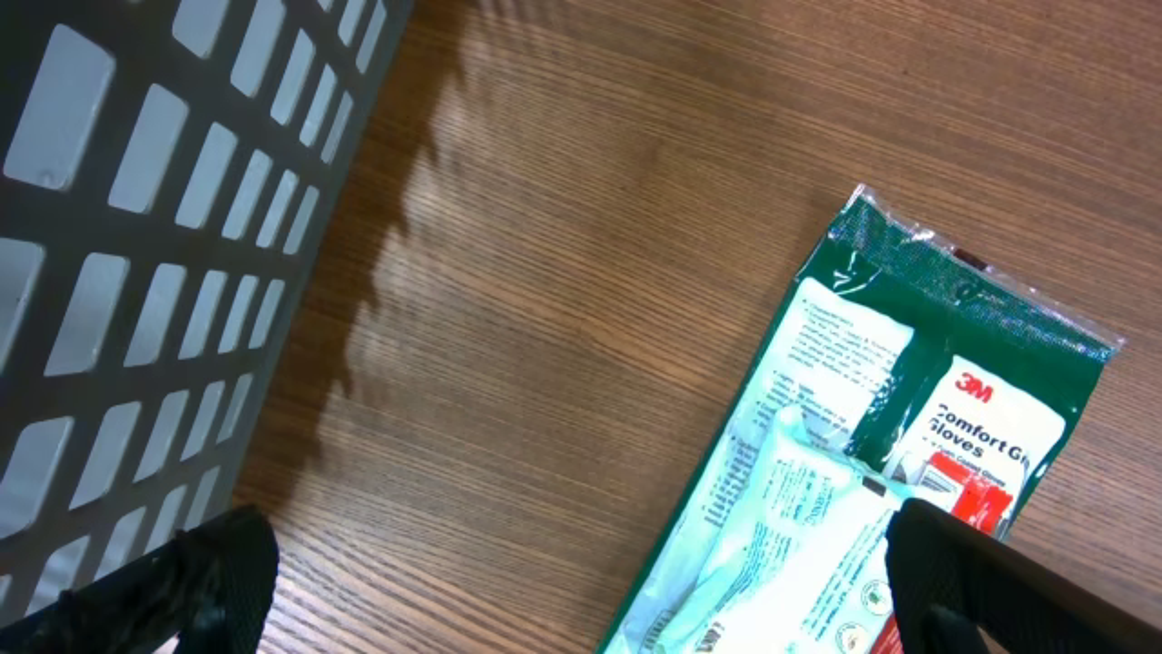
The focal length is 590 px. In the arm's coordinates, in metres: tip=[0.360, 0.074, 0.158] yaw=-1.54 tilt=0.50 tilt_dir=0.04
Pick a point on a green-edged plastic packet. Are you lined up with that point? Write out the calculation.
Green-edged plastic packet: pixel (926, 369)
Going straight down, the gripper lands at: (581, 419)
Error right in the image ≈ 0.149 m
Error up in the image ≈ 0.023 m
Image right, in the arm's axes = (cos(yaw), sin(yaw)) = (cos(-1.54), sin(-1.54)) = (0.031, -1.000)
Image up, in the arm's axes = (-sin(yaw), cos(yaw)) = (1.000, 0.031)
Move = error right * image right + error up * image up = 0.149 * (0.031, -1.000) + 0.023 * (1.000, 0.031) = (0.028, -0.148) m
Target = tip + move = (0.360, 0.074) + (0.028, -0.148) = (0.388, -0.074) m
Distance to move = sqrt(0.028^2 + (-0.148)^2) = 0.151 m
Lined up (within 0.02 m)? 0.151 >= 0.02, so no
